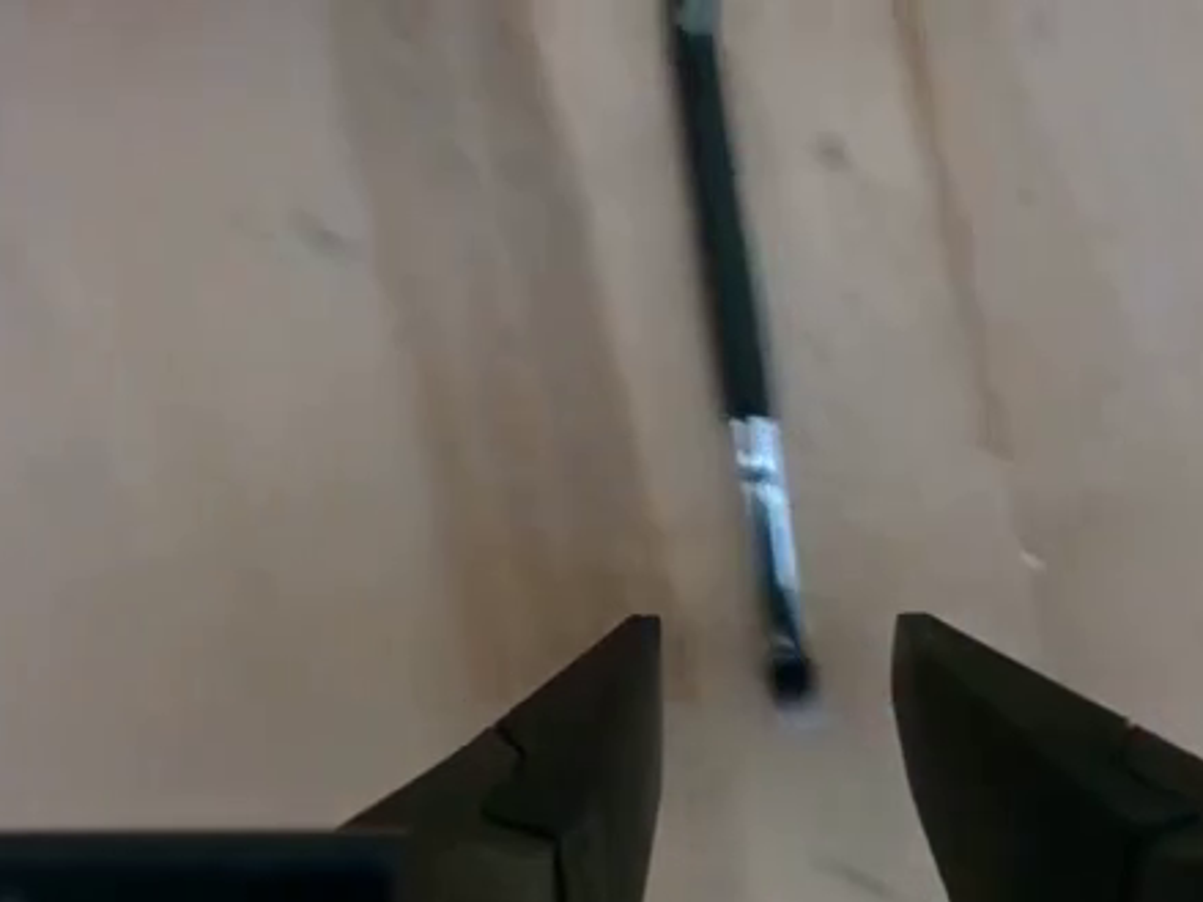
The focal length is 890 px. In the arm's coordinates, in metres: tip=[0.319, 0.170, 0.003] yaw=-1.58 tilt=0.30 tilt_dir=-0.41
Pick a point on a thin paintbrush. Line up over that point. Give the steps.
Thin paintbrush: at (735, 357)
Where the gripper would land: (767, 640)
Error right in the picture ≈ -0.004 m
Error up in the picture ≈ 0.036 m
Picture right, in the arm's axes = (cos(yaw), sin(yaw)) = (cos(-1.58), sin(-1.58)) = (-0.009, -1.000)
Picture up, in the arm's axes = (-sin(yaw), cos(yaw)) = (1.000, -0.009)
Move = error right × picture right + error up × picture up = -0.004 × (-0.009, -1.000) + 0.036 × (1.000, -0.009) = (0.036, 0.004) m
Target = tip + move = (0.319, 0.170) + (0.036, 0.004) = (0.355, 0.174) m
Length of the move = √(0.036² + 0.004²) = 0.036 m
Lined up before moving (within 0.02 m)? 0.036 ≥ 0.02, so no
